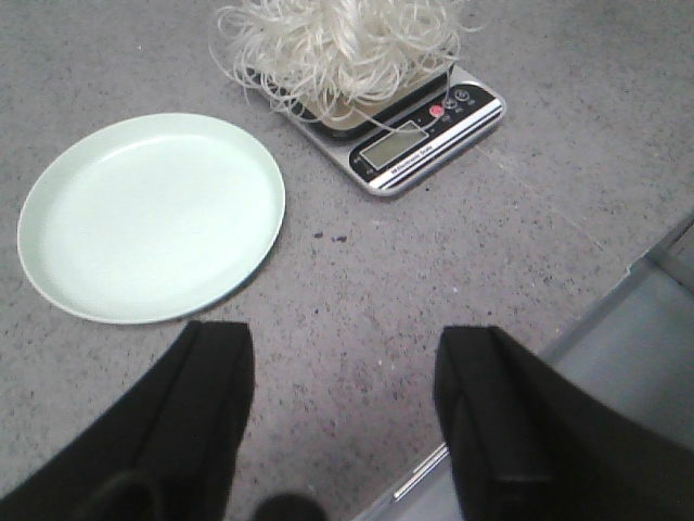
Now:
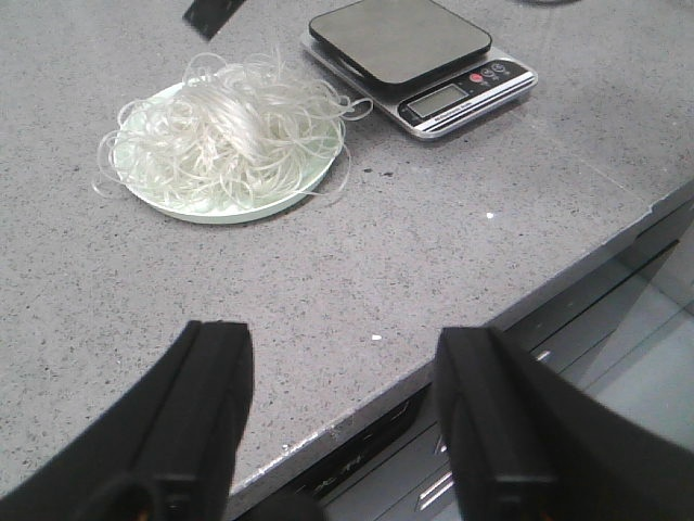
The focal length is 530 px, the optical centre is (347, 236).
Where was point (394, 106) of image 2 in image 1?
[345, 156]
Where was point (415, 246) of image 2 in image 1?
[374, 337]
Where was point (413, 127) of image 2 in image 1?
[367, 183]
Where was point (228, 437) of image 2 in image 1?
on the gripper
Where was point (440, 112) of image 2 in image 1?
[398, 161]
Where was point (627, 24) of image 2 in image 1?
[605, 18]
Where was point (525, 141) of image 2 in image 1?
[493, 186]
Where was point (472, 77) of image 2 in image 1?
[432, 110]
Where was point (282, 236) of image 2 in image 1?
hidden
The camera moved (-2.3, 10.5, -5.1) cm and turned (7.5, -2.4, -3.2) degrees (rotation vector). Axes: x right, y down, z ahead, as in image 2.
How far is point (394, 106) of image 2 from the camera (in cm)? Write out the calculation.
Match in image 1: (345, 156)
Lens distortion: small
Without the rotation = (345, 156) rotated by (-7.5, 2.4, 3.2) degrees = (370, 227)
Disparity in y = 227 - 106 = 121 px
Pixels from centre = 227 - 236 = -9 px
Depth = (focal length · move down - pixels from centre · move ahead) / disparity = (530 · 10.5 - (-9) · (-5.1)) / 121 = (5565 - 45.9) / 121 = 5519.1 / 121 = 45.6 cm
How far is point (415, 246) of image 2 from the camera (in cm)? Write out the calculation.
Match in image 1: (374, 337)
Lens distortion: small
Without the rotation = (374, 337) rotated by (-7.5, 2.4, 3.2) degrees = (390, 414)
Disparity in y = 414 - 246 = 168 px
Pixels from centre = 414 - 236 = 178 px
Depth = (focal length · move down - pixels from centre · move ahead) / disparity = (530 · 10.5 - 178 · (-5.1)) / 168 = (5565 - (-907.8)) / 168 = 6472.8 / 168 = 38.5 cm
